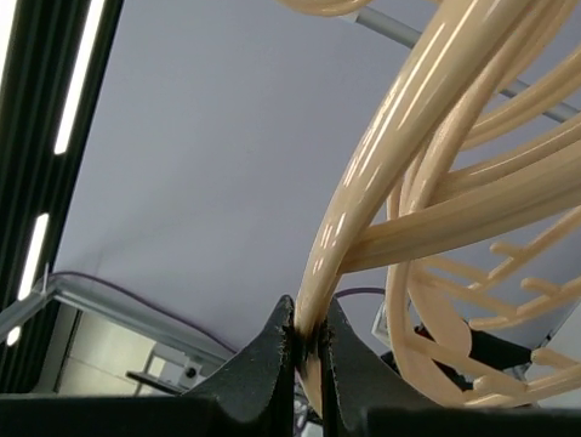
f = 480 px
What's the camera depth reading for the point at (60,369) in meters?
4.2 metres
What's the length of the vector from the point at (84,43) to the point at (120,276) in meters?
2.4 metres
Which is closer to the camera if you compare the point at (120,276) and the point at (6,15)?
The point at (120,276)
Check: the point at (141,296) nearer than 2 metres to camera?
Yes
